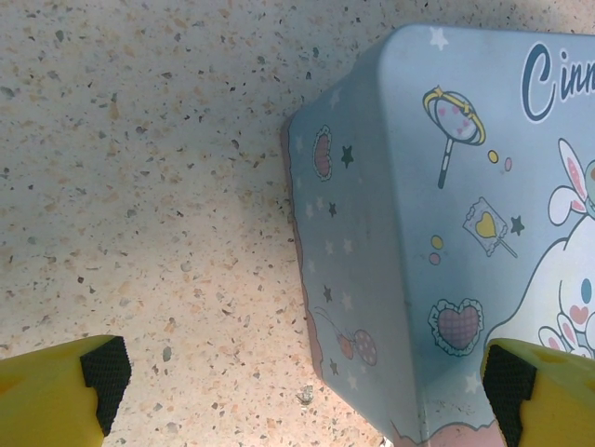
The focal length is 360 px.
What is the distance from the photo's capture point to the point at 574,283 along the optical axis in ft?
0.38

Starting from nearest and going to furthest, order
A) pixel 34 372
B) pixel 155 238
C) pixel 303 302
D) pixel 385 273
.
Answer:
1. pixel 34 372
2. pixel 385 273
3. pixel 155 238
4. pixel 303 302

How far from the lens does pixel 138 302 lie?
0.13 m

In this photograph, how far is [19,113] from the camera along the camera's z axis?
0.12m

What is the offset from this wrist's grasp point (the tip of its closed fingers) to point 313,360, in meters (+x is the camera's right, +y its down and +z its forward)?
(0.006, 0.027, 0.067)

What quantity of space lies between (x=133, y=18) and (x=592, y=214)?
6.96 inches

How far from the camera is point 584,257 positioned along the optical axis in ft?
0.39

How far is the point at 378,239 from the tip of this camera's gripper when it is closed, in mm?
37

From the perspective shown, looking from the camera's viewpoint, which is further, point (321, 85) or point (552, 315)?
point (321, 85)

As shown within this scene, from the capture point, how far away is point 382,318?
10.6 centimetres

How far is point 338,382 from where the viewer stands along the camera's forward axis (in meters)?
0.14

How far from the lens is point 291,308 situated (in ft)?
0.52

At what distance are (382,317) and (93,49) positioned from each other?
0.14m

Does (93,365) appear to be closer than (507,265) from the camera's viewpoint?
Yes

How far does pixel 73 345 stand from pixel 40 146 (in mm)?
76

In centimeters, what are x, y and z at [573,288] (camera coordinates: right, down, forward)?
(9.0, 2.1, 11.7)

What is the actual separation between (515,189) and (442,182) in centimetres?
2.8

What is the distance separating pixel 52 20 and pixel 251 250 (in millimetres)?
108

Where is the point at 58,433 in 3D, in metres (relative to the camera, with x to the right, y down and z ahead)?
(-0.047, 0.041, 0.070)

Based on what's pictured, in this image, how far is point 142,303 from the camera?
134 millimetres

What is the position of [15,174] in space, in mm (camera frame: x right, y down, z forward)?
(-94, -16, 119)

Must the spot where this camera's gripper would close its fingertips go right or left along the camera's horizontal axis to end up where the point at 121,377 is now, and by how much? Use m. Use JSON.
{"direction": "left", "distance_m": 0.047}

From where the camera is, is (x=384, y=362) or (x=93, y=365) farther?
(x=384, y=362)

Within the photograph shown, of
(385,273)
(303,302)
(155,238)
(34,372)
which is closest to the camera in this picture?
(34,372)

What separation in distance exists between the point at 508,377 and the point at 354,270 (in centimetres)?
5.0

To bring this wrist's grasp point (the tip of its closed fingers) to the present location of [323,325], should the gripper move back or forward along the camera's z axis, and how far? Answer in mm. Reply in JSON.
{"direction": "forward", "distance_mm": 53}

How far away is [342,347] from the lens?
0.13m
